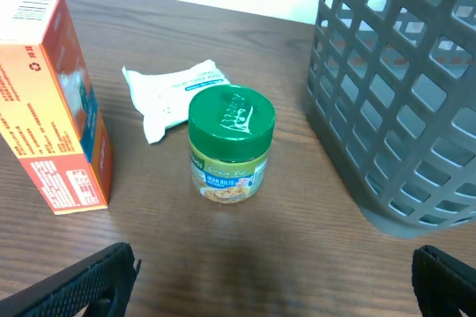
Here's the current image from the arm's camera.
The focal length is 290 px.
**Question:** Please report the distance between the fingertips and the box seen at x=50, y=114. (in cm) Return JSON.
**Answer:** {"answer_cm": 15.4}

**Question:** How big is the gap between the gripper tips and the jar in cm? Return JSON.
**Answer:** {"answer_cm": 11.5}

